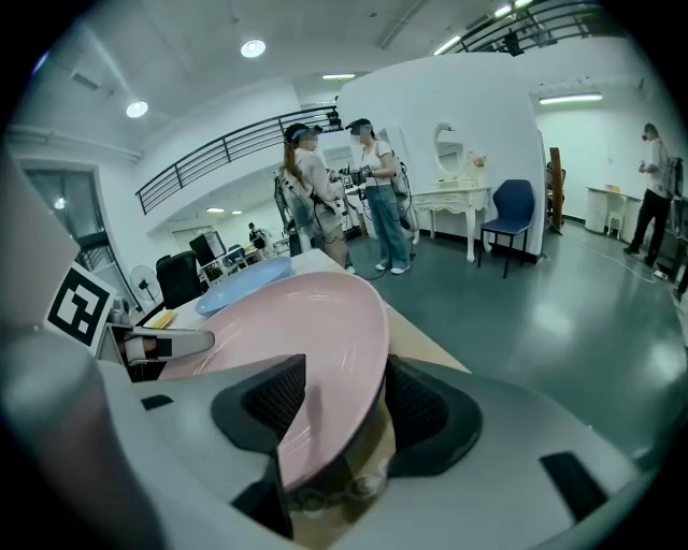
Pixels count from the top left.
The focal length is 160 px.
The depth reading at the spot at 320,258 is 440 millimeters.
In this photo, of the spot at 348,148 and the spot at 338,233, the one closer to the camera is the spot at 338,233.
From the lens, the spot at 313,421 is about 95 millimeters away.
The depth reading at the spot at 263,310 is 179 millimeters.
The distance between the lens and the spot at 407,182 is 1470 millimeters.
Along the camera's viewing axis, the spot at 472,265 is 1434 millimeters out.
